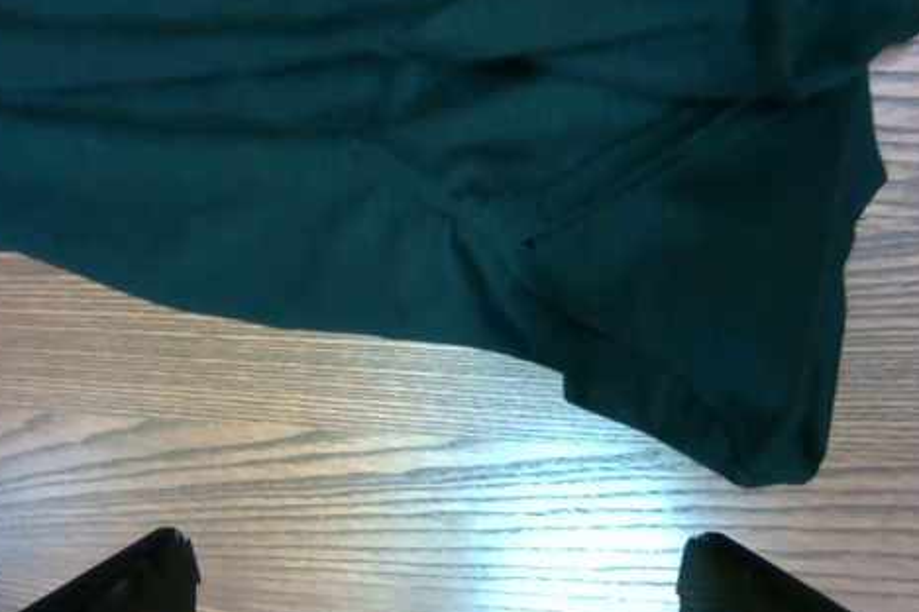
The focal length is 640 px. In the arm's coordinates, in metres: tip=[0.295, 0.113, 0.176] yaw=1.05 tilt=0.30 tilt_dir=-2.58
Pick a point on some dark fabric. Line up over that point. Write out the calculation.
Dark fabric: at (544, 171)
Where the gripper would land: (556, 299)
Gap right in the picture ≈ -0.007 m
Gap up in the picture ≈ 0.051 m
Picture right, in the arm's axes = (cos(yaw), sin(yaw)) = (cos(1.05), sin(1.05)) = (0.498, 0.867)
Picture up, in the arm's axes = (-sin(yaw), cos(yaw)) = (-0.867, 0.498)
Move = gap right * picture right + gap up * picture up = -0.007 * (0.498, 0.867) + 0.051 * (-0.867, 0.498) = (-0.048, 0.019) m
Target = tip + move = (0.295, 0.113) + (-0.048, 0.019) = (0.247, 0.132) m
Distance to move = sqrt((-0.048)^2 + 0.019^2) = 0.052 m
Lined up before moving (within 0.02 m)? 0.052 >= 0.02, so no
